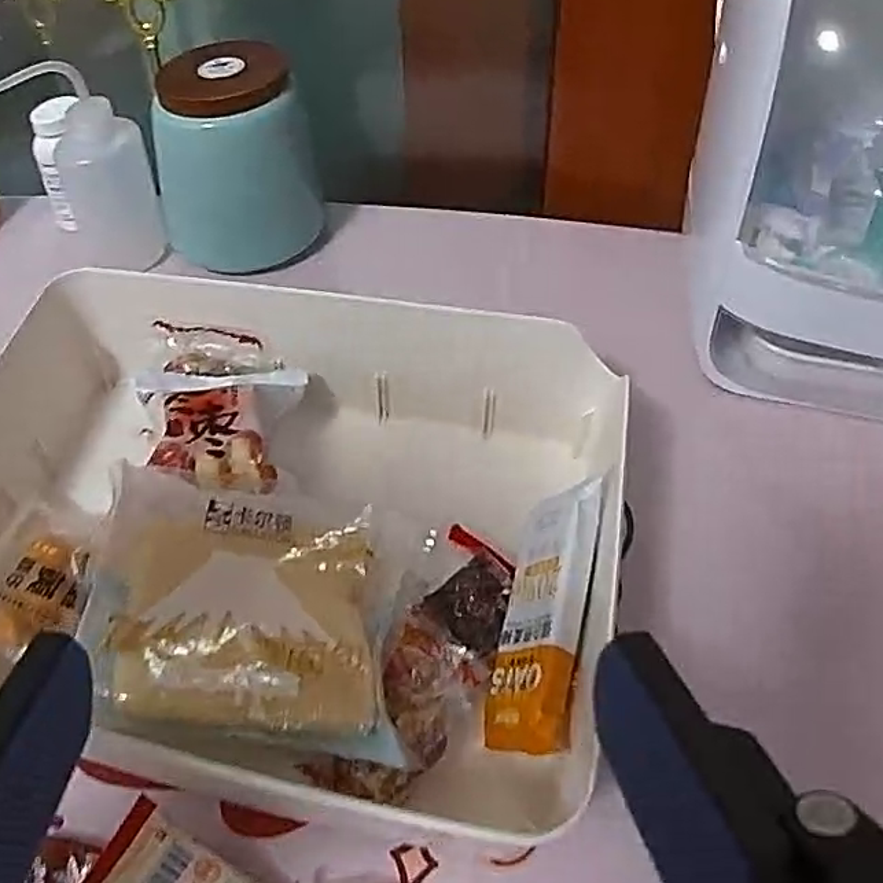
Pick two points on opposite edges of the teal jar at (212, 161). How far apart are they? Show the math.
Actual size ≈ 10.1 cm
Edges: (159, 173), (309, 142)
Size in pixels = sqrt((309 - 159)^2 + (173 - 142)^2) = 153 px
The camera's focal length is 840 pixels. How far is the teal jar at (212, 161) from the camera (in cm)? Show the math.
Depth = focal length * actual size / size in pixels = 840 * 10.1 / 153 = 55.5 cm
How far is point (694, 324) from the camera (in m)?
0.470
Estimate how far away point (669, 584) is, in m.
0.401
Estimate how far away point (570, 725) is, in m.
0.313
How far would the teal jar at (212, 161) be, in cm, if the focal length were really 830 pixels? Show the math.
Depth = focal length * actual size / size in pixels = 830 * 10.1 / 153 = 54.8 cm
